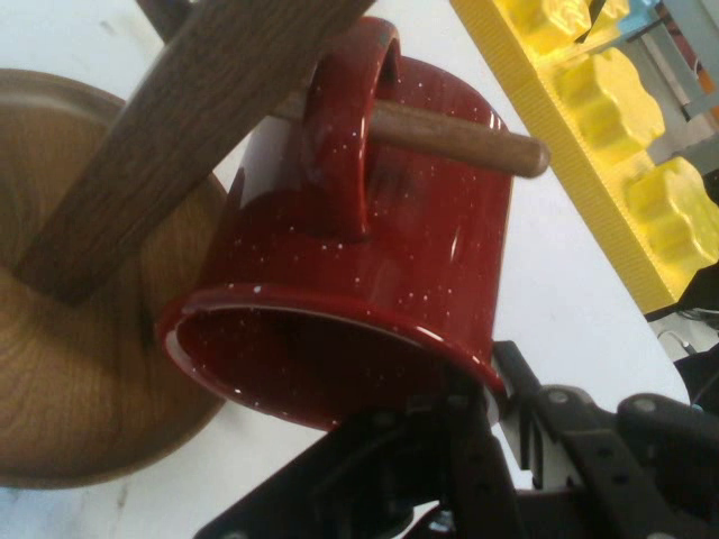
Operator: Please estimate how far the wooden mug tree @ x=170, y=147 lies from point x=669, y=54. Measure in millimeters.
Robot: 2592 mm
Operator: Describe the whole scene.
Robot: A red mug with white speckles hangs by its handle on a wooden peg of a stand with a round base, on a white table. Black gripper parts reach in from the bottom and touch or nearly touch the mug's rim. A bright yellow toy-like piece with raised knobs is at the upper right.
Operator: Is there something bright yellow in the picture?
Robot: Yes, there is something bright yellow in view.
Operator: Could you check which is nearer to the camera, point x=689, y=80 or point x=411, y=259?
Robot: Point x=411, y=259
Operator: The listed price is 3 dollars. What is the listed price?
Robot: 3 dollars
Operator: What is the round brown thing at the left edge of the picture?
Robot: The base of a wooden stand
